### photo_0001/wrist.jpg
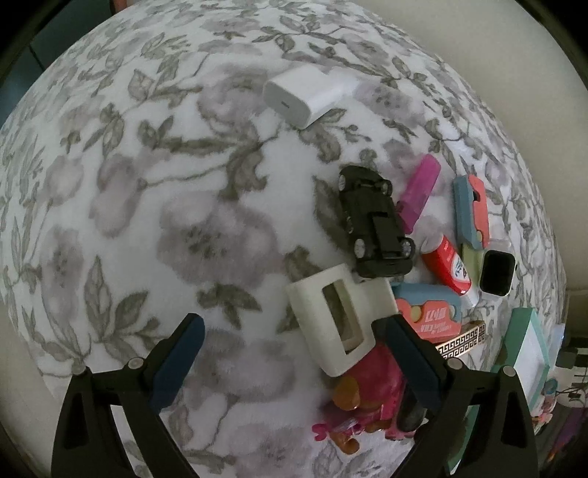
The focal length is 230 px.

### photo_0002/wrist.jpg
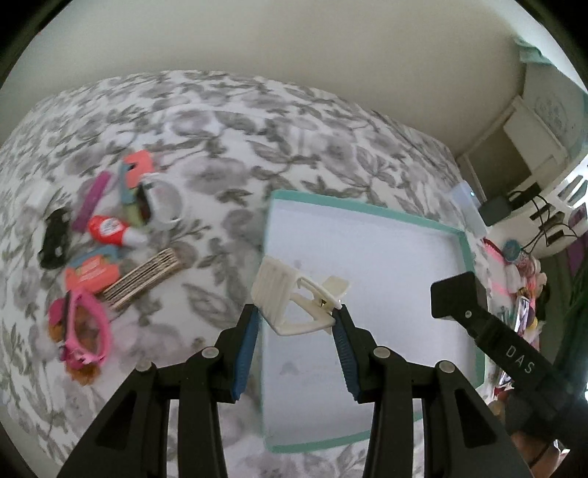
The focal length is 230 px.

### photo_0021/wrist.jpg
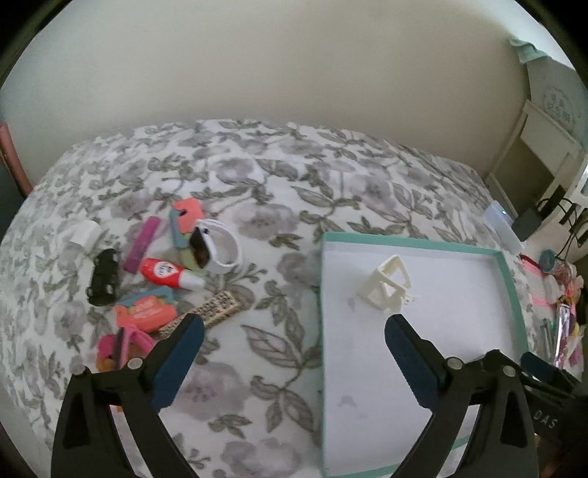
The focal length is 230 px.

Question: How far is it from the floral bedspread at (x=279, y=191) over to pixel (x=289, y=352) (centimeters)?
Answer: 20.0

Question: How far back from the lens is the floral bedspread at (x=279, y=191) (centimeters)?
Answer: 29.2

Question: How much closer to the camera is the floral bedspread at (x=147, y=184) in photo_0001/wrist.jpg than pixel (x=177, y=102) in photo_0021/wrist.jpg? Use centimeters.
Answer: 28.1

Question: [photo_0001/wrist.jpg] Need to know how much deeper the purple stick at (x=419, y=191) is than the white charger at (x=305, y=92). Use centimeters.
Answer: 2.6

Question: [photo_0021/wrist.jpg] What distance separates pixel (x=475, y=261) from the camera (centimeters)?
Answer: 25.0

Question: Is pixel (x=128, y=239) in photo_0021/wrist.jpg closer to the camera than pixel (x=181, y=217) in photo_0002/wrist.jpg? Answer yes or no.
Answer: No

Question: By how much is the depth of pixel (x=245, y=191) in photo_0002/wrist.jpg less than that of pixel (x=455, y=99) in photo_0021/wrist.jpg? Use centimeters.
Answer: 8.9

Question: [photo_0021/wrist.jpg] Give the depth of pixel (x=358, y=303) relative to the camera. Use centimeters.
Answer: 21.2

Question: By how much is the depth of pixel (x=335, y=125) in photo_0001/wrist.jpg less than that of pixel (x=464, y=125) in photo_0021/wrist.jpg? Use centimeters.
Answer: 21.6

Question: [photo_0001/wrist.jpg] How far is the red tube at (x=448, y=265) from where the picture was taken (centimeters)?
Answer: 13.1

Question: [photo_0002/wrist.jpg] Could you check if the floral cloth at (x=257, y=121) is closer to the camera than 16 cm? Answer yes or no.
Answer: No

